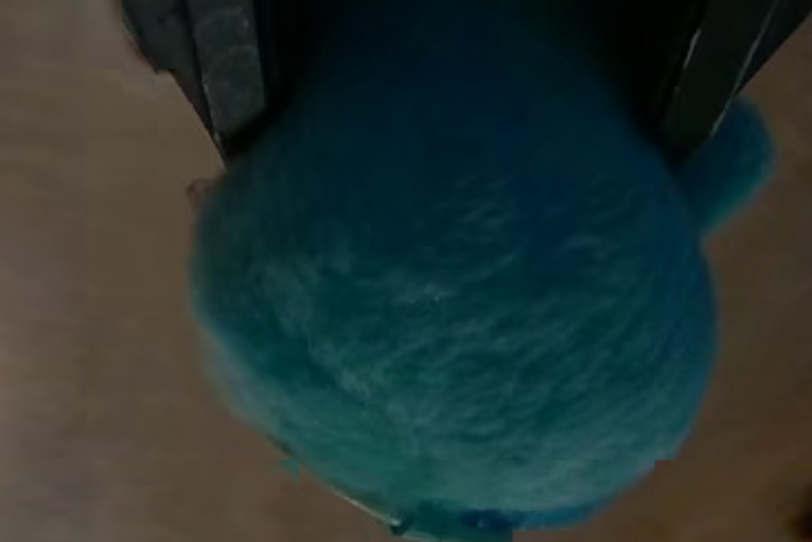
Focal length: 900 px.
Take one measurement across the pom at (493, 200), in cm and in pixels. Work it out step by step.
True size ≈ 4.6 cm
Edges: (263, 136), (705, 259)
Size in the image = √((705 - 263)² + (259 - 136)²) = 459 px
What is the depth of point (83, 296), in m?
0.290
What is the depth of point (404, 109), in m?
0.080
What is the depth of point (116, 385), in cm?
33.3
